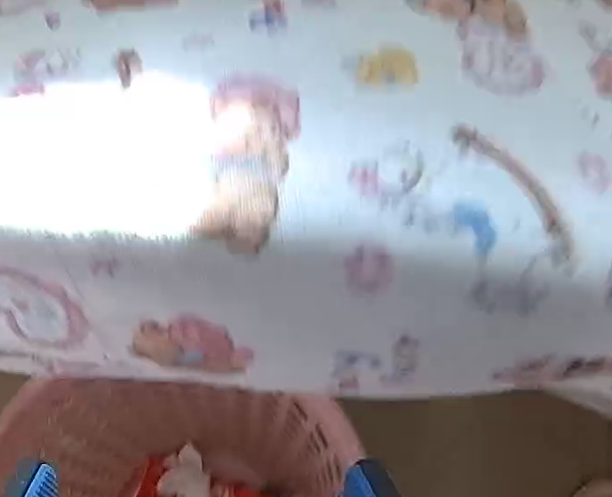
the spot at pixel (360, 65) z-depth (millimetres): 132
sensor-to-spot at pixel (478, 164) distance (millimetres): 117
real distance the spot at pixel (360, 65) to the spot at pixel (210, 80) (millimetres): 37
